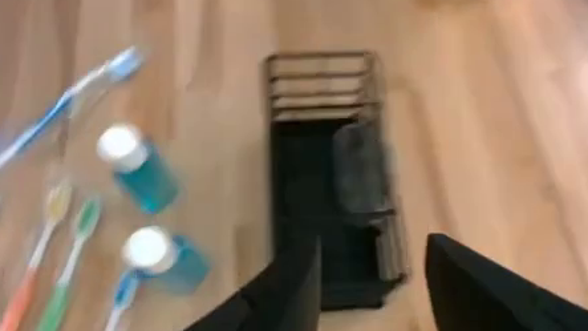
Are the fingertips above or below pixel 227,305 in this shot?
above
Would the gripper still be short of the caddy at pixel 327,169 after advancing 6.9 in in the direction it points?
yep
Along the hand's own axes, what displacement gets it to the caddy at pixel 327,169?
left by 0.9 in / down by 2.3 in / forward by 9.5 in
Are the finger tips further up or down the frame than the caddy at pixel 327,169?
down
